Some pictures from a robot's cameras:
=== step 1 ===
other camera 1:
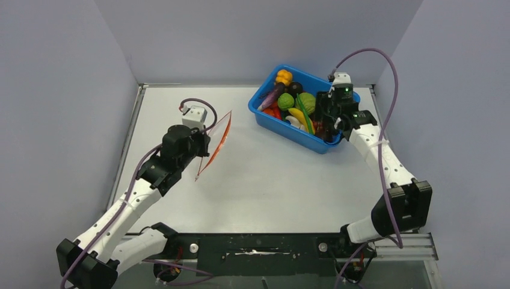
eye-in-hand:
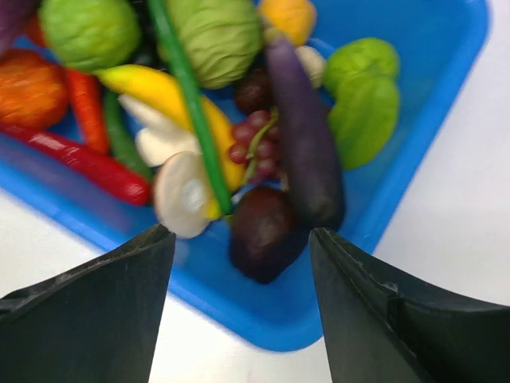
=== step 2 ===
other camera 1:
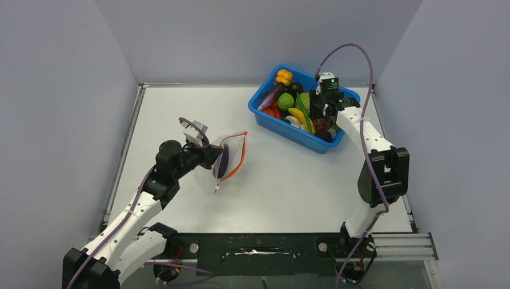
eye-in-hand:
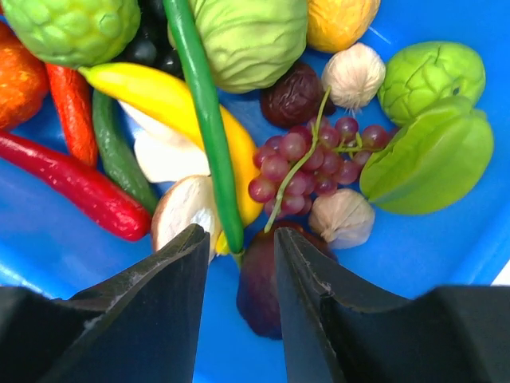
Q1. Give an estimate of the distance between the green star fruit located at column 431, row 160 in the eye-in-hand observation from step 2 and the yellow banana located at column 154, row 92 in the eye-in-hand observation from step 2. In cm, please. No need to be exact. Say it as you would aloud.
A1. seventeen centimetres

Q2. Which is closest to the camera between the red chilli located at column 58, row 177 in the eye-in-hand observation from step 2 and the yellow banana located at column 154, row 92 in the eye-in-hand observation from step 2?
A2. the yellow banana

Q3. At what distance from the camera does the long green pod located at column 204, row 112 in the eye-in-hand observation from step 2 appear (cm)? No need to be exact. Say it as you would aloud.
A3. twenty-one centimetres

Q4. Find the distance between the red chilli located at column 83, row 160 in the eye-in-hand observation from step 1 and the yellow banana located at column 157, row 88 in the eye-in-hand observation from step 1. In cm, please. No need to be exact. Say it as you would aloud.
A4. nine centimetres

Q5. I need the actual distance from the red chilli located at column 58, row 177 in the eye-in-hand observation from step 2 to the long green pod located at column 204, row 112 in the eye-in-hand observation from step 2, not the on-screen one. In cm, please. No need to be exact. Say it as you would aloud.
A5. twelve centimetres

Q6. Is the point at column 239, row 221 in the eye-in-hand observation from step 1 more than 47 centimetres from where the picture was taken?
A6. no

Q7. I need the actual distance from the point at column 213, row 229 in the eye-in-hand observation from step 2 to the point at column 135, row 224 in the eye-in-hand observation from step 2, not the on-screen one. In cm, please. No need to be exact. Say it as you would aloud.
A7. six centimetres

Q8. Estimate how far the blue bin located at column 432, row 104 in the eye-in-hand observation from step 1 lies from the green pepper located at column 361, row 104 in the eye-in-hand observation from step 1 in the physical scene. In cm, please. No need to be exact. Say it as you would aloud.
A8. five centimetres

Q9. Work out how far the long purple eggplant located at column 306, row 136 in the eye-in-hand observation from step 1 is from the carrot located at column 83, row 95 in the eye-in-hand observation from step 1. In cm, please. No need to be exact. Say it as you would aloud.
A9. twenty-one centimetres

